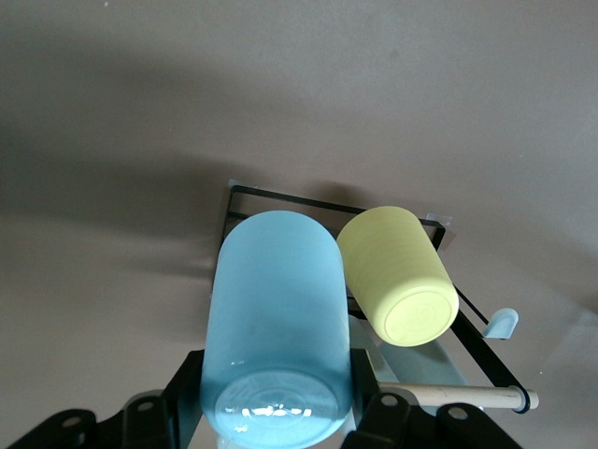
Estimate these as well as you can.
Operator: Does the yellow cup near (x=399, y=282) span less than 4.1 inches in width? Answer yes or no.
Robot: yes
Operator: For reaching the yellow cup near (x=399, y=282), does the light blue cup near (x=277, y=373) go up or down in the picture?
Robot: up
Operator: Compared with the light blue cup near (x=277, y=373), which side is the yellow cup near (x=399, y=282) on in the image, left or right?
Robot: right
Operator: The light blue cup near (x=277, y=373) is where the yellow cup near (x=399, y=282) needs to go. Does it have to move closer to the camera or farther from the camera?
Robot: closer
